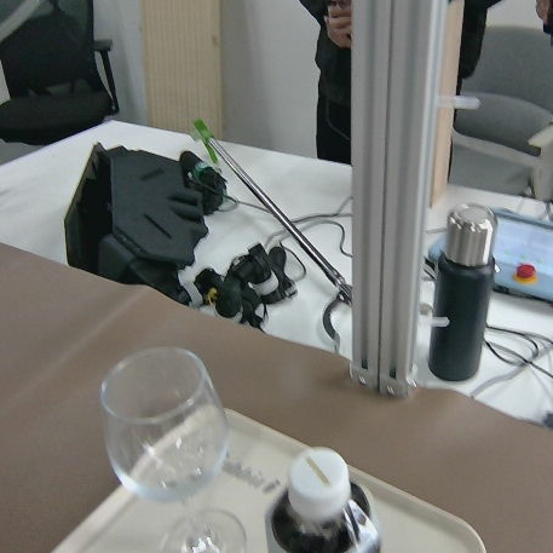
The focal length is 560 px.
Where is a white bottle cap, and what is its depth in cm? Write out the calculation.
Position in the image: (318, 477)
Endpoints: (319, 448), (319, 522)
Span in the image = 522 - 448 = 74 px
True span ~ 4.5 cm
Distance = focal length * true span / span in the image = 560 * 4.5 / 74 = 34.1 cm
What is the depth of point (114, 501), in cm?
49.7
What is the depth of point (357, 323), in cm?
55.2
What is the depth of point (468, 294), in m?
0.627
